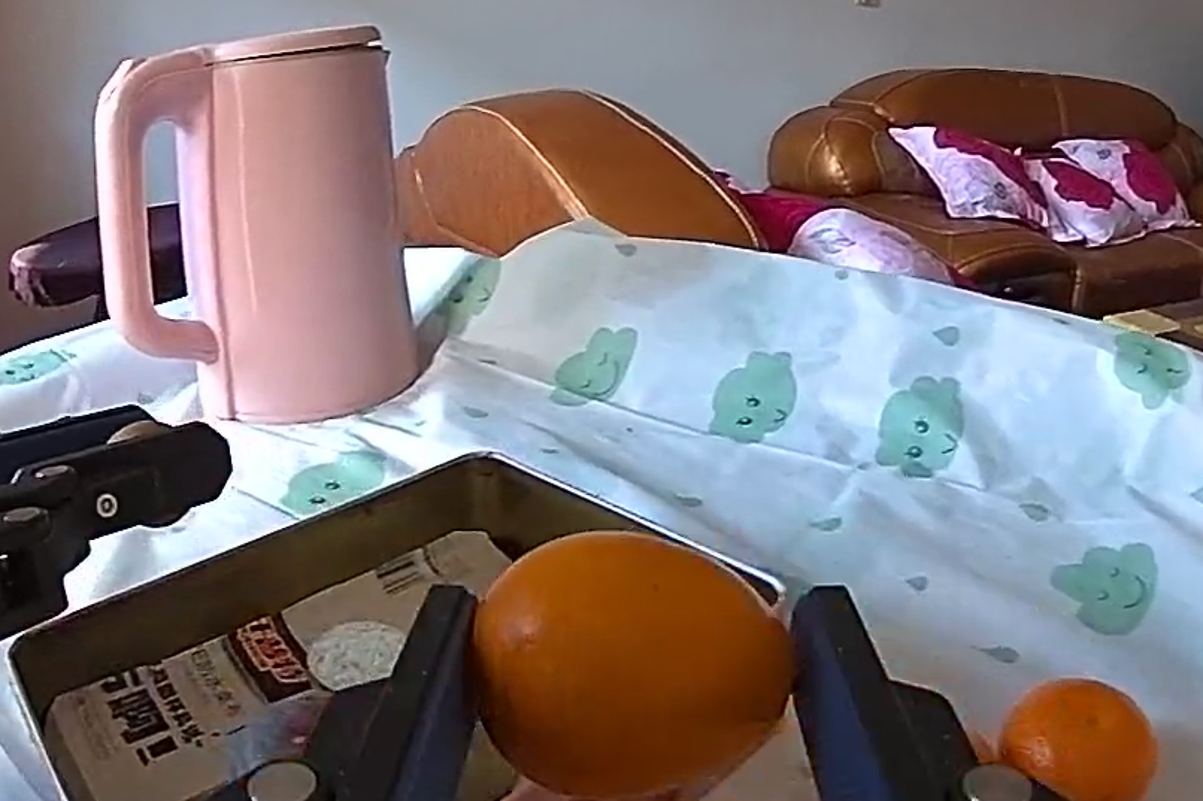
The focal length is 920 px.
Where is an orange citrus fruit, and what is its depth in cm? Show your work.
Location: (632, 664)
Edge pixels: (478, 682), (789, 642)
Apparent size = √((789 - 478)² + (682 - 642)²) = 314 px
Real size ≈ 3.7 cm
Depth = focal length × real size / apparent size = 920 × 3.7 / 314 = 10.8 cm
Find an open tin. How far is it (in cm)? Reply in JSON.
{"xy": [263, 557], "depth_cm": 29.1}
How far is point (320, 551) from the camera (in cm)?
31.0
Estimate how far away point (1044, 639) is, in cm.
30.2
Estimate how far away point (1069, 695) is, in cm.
22.7
